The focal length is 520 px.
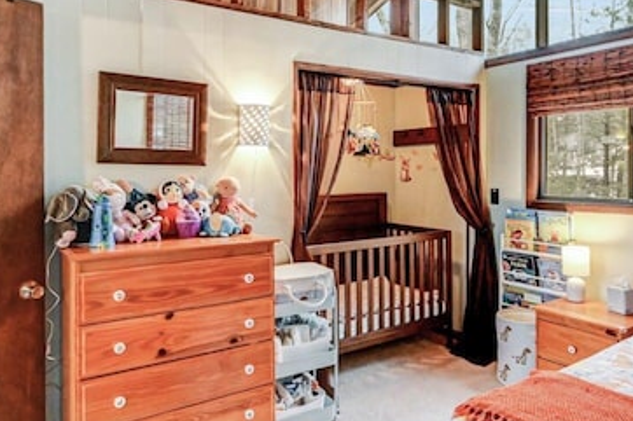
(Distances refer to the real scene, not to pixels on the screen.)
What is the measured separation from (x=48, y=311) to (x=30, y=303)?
0.53 ft

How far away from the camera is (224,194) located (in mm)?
2854

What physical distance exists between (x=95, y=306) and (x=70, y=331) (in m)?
0.14

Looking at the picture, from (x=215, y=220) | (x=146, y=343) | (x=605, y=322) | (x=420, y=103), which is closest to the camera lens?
(x=146, y=343)

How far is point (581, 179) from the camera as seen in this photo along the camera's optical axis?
3.92m

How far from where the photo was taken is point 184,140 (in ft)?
9.35

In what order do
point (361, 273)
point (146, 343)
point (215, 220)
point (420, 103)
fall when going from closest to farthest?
point (146, 343) → point (215, 220) → point (361, 273) → point (420, 103)

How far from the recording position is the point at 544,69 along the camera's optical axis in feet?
12.9

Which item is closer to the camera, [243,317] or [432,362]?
[243,317]

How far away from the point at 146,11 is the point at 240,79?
2.09ft

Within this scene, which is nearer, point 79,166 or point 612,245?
point 79,166

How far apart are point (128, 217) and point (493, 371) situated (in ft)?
9.65

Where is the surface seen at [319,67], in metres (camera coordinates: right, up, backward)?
(0.01, 0.94, -3.36)

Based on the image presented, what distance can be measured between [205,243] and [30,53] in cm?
114

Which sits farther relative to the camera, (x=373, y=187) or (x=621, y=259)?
(x=373, y=187)

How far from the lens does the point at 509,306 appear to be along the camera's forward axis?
4.17 metres

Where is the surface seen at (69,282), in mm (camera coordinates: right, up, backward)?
(-1017, -288, -2170)

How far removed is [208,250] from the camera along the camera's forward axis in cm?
239

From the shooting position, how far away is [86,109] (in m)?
2.55

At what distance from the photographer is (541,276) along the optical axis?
398 cm

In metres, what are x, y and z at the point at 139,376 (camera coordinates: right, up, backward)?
(-0.75, -0.69, -2.26)

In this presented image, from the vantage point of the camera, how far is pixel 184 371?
93.5 inches

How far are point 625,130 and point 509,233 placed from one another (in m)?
1.10
